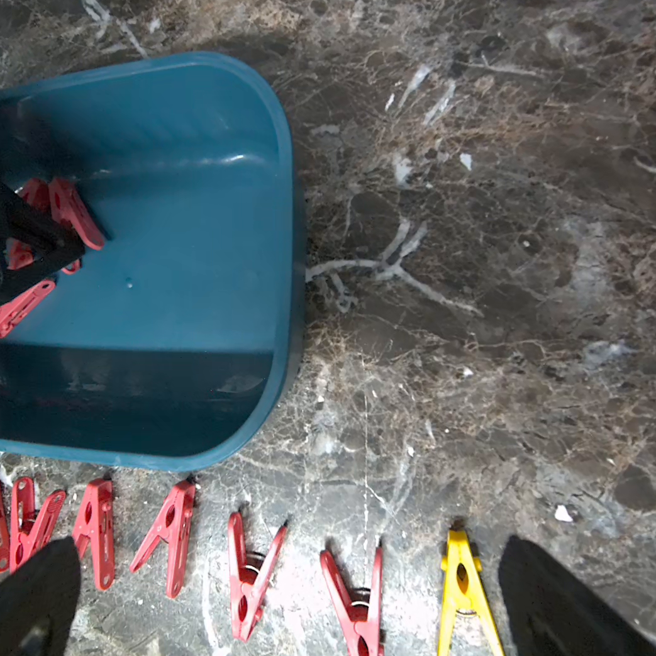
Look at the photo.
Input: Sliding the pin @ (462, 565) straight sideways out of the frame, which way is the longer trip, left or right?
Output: left
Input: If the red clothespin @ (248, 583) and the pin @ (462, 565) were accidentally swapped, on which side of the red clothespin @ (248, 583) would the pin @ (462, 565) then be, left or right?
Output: left
